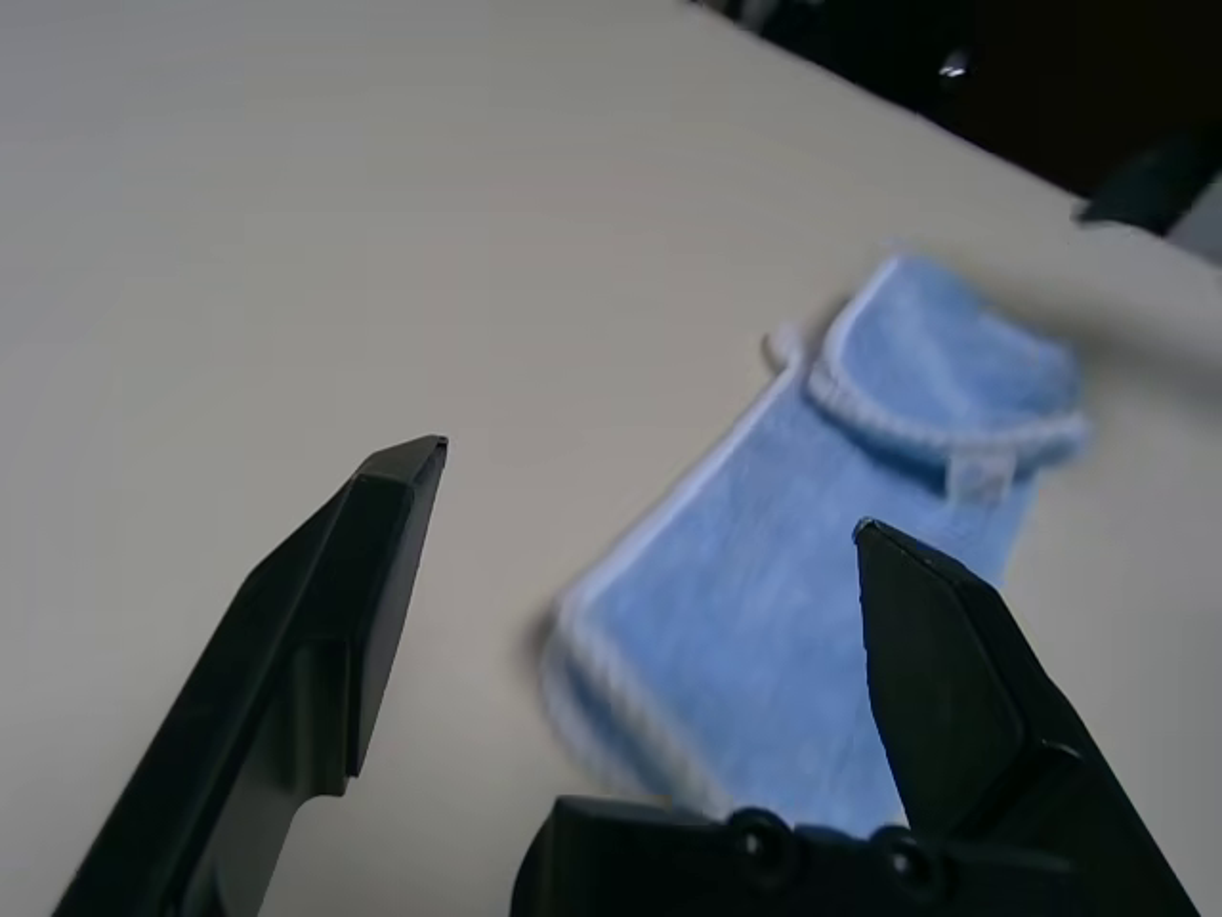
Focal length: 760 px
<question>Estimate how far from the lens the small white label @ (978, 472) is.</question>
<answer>30.6 cm</answer>
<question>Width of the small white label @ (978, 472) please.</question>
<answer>2.2 cm</answer>
